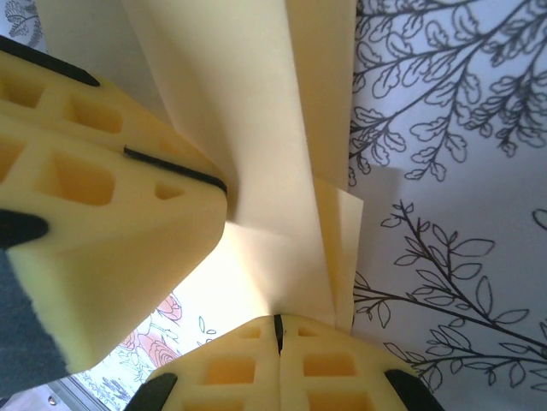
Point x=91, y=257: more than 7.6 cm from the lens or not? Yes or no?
no
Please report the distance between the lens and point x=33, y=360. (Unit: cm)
5.2 cm
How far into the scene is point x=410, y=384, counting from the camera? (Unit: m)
0.057 m
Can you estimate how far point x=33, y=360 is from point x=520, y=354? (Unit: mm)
84 mm
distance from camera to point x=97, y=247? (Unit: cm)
4.5 cm
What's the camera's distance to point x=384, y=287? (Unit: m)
0.071 m
